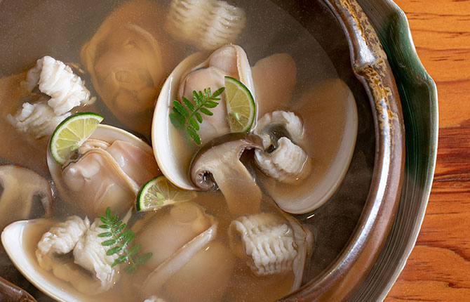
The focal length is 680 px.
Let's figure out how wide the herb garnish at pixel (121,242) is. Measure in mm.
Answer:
The herb garnish at pixel (121,242) has a width of 18 millimetres.
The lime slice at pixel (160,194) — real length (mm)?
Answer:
At its longest, the lime slice at pixel (160,194) measures roughly 32 millimetres.
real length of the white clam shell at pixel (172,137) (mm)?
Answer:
The true length of the white clam shell at pixel (172,137), not its pixel size, is 79 millimetres.
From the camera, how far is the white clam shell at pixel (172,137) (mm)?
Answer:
The white clam shell at pixel (172,137) lies at roughly 385 millimetres from the camera.
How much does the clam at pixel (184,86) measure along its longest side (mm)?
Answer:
Judging from the image, the clam at pixel (184,86) is about 79 millimetres long.
